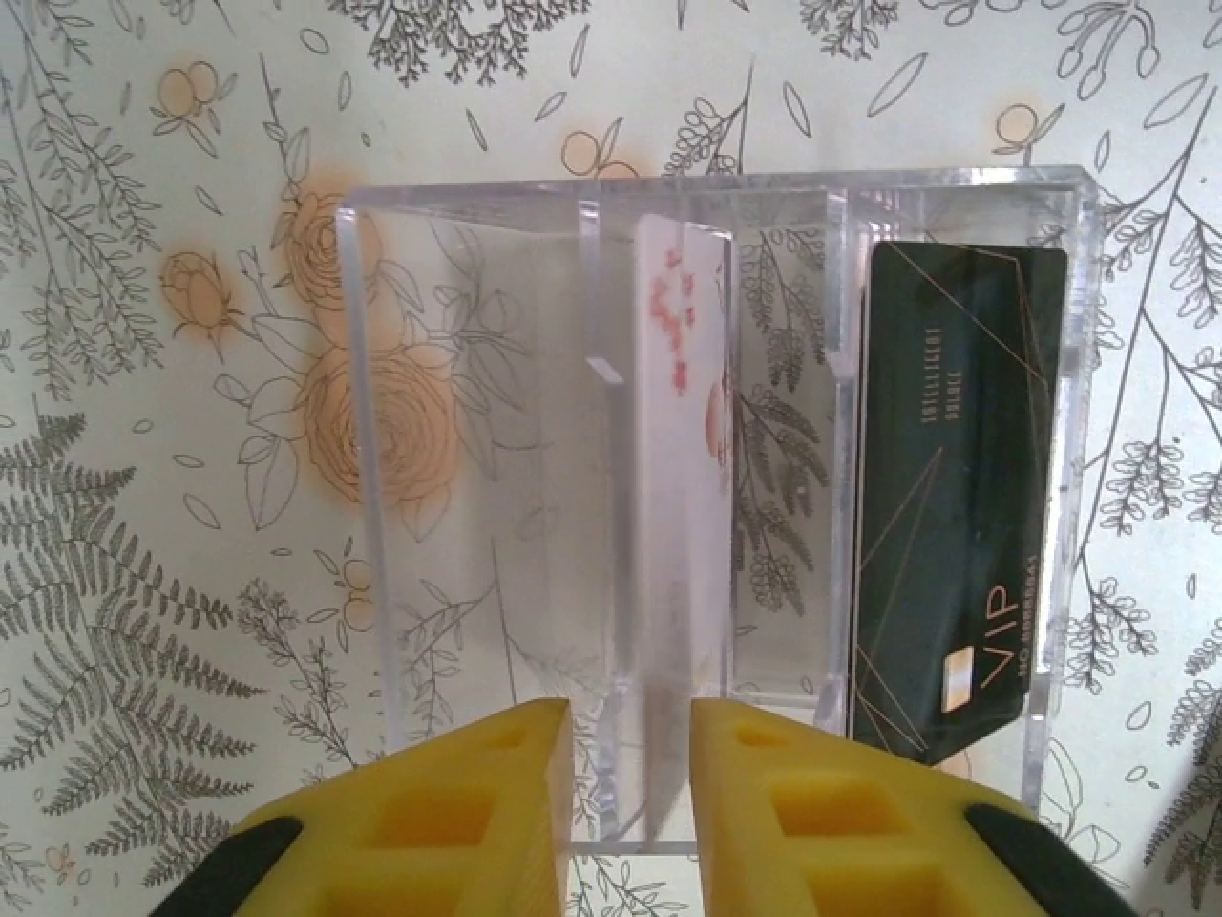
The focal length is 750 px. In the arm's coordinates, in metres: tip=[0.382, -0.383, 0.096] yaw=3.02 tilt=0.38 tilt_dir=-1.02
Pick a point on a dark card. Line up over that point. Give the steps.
Dark card: pixel (955, 514)
Spot straight below the gripper: (709, 561)
Offset right in the image ≈ 0.045 m
Offset up in the image ≈ 0.019 m
Image right, in the arm's axes = (cos(yaw), sin(yaw)) = (cos(3.02), sin(3.02)) = (-0.993, 0.121)
Image up, in the arm's axes = (-sin(yaw), cos(yaw)) = (-0.121, -0.993)
Move = offset right × image right + offset up × image up = 0.045 × (-0.993, 0.121) + 0.019 × (-0.121, -0.993) = (-0.047, -0.013) m
New position = tip + move = (0.382, -0.383) + (-0.047, -0.013) = (0.335, -0.396) m
Length of the move = √((-0.047)² + (-0.013)²) = 0.049 m
Lined up to begin with (within 0.02 m)? 0.049 ≥ 0.02, so no
